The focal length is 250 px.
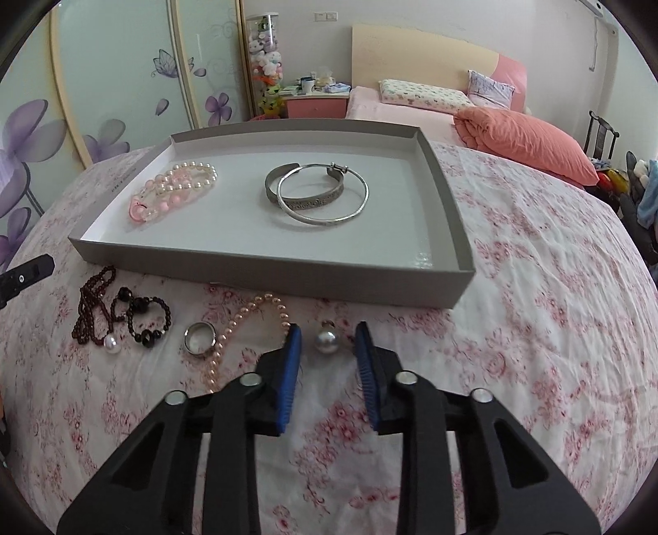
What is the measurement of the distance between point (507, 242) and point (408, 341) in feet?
0.42

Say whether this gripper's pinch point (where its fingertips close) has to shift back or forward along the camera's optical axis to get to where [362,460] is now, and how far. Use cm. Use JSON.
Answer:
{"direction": "back", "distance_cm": 4.1}

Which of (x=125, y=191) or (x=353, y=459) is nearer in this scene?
(x=353, y=459)

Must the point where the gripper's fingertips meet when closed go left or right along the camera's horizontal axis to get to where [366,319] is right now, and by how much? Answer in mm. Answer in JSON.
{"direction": "right", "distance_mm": 19}

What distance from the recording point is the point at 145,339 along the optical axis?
0.387 ft

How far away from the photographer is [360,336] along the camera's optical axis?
10.9 cm

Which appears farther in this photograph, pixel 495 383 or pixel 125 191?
pixel 125 191

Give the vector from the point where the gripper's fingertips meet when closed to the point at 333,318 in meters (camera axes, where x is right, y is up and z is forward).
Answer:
(0.002, 0.009, 0.006)

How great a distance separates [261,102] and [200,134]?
6.187 feet

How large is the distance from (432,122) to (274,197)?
1.38 m

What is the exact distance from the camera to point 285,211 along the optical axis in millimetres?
180

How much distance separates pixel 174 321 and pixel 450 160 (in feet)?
1.03

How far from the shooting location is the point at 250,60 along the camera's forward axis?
5.020 feet

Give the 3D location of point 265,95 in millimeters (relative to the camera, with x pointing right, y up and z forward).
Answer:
(-506, 1373, 1646)

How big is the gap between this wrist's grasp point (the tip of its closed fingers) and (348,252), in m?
0.06

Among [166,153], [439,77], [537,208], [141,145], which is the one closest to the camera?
[537,208]

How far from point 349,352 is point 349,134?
0.763ft

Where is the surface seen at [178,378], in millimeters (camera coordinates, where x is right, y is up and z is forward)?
(-82, -61, 112)

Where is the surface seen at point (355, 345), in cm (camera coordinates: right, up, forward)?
(1.3, -3.7, 11.8)

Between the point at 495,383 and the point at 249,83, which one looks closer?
the point at 495,383

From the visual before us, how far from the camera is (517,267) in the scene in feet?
0.51

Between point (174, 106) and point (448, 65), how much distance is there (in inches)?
76.27

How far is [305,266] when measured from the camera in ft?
0.39

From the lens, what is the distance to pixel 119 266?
0.510 feet

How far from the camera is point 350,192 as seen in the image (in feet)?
0.68

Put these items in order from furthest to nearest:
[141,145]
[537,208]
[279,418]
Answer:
1. [141,145]
2. [537,208]
3. [279,418]

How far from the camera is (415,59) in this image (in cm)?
136.9
